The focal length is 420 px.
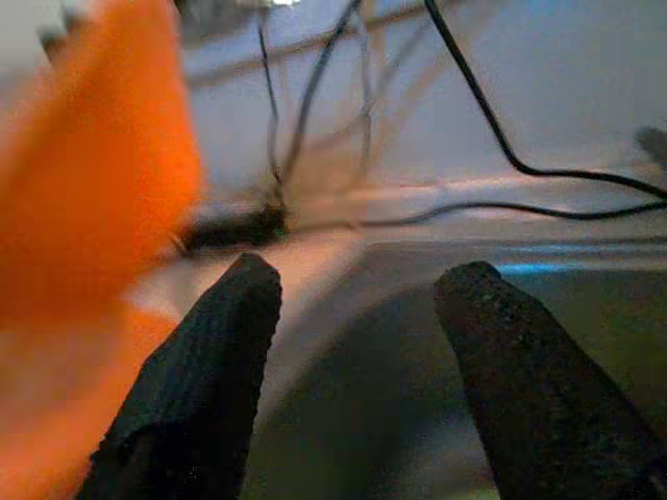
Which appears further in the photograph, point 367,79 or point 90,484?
point 367,79

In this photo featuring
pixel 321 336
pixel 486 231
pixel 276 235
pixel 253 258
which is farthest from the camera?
pixel 276 235

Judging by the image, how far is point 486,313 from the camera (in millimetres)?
79

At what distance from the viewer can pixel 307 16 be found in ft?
1.30

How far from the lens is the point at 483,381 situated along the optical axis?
76 millimetres

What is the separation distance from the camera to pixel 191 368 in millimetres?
62

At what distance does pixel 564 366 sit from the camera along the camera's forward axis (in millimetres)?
64

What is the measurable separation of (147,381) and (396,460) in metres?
0.33

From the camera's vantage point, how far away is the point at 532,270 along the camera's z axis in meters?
0.32

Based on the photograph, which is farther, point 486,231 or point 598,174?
point 486,231

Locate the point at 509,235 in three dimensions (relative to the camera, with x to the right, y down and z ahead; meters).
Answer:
(0.154, -0.009, 0.363)

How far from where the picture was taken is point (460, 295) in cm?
9.1

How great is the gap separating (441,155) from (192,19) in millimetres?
284

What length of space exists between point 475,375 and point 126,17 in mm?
154

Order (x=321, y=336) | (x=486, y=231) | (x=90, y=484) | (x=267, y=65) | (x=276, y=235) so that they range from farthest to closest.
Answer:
1. (x=276, y=235)
2. (x=267, y=65)
3. (x=486, y=231)
4. (x=321, y=336)
5. (x=90, y=484)

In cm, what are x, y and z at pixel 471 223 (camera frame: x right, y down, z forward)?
(13.4, -2.2, 40.3)

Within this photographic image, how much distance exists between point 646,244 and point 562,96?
0.14 metres

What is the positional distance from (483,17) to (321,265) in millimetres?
253

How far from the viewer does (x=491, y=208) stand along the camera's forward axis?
1.312 ft

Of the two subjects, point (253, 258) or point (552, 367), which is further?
point (253, 258)

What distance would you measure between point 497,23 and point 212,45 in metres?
0.30

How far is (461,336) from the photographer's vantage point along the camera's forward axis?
0.09 m

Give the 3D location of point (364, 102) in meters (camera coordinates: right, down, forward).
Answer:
(0.031, -0.144, 0.417)
